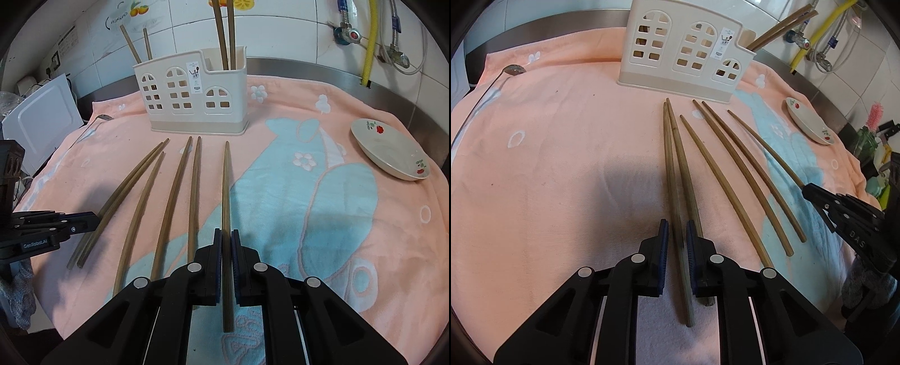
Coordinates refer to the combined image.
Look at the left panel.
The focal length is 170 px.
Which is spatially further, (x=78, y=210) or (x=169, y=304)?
(x=78, y=210)

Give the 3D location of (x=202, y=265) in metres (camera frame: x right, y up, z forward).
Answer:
(-0.011, -0.037, 0.081)

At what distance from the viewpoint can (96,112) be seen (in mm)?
449

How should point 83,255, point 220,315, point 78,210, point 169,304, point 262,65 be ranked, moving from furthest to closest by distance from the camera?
1. point 262,65
2. point 78,210
3. point 83,255
4. point 220,315
5. point 169,304

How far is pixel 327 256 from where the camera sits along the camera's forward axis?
0.412ft

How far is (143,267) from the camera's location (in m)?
0.135

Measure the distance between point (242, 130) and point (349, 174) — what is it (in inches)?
6.98

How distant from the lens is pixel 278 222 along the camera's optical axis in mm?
156

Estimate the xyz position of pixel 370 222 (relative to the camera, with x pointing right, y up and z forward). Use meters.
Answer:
(0.161, -0.035, 0.135)

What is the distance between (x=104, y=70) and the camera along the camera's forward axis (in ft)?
1.194

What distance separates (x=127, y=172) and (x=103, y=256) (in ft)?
0.436

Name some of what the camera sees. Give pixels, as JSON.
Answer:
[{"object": "small flowered dish", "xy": [389, 149]}, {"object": "white appliance", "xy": [41, 123]}, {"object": "yellow hose", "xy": [371, 36]}]

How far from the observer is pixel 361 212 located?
0.148m

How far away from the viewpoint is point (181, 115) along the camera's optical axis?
265 mm

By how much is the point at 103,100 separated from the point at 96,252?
0.552 meters

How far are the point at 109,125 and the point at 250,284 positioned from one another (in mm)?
500

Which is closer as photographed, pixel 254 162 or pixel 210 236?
pixel 210 236

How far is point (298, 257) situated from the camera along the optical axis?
131 millimetres
